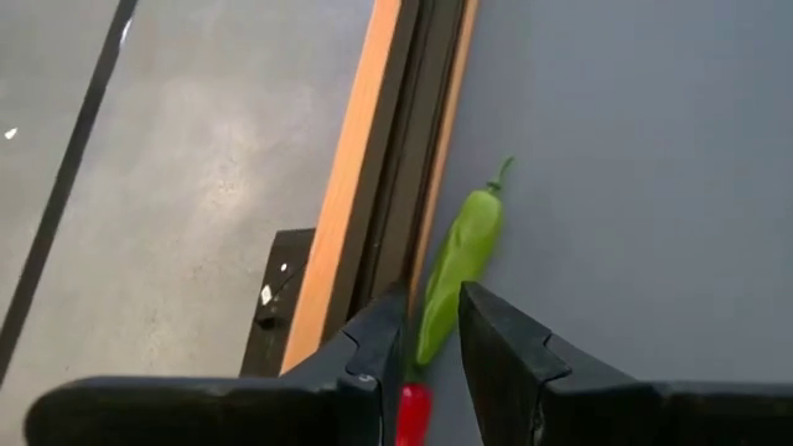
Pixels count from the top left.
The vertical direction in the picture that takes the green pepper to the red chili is down.
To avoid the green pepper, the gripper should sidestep left.
